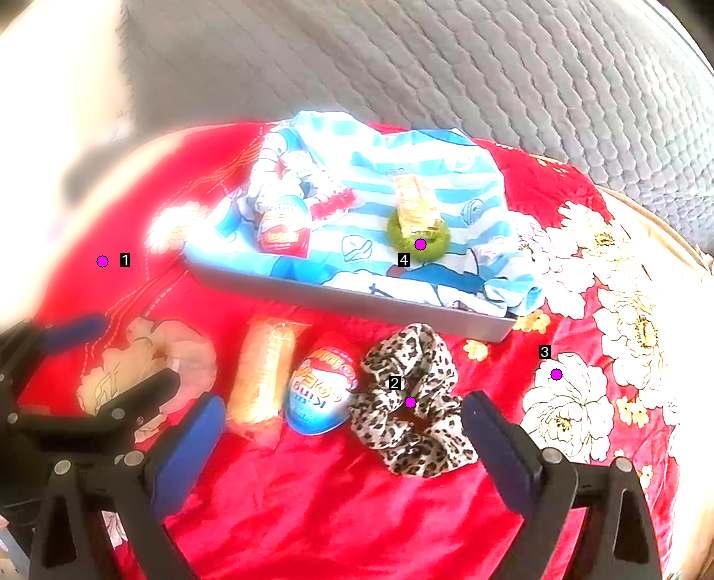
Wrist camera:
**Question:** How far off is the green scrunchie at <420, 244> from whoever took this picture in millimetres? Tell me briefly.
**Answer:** Maybe 289 millimeters.

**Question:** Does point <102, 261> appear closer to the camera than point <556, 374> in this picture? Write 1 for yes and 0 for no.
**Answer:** 0

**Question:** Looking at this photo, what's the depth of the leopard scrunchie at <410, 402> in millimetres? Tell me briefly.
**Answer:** Estimated at 195 millimeters.

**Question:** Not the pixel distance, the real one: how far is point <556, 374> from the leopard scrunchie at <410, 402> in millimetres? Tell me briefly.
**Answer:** That's roughly 135 millimeters.

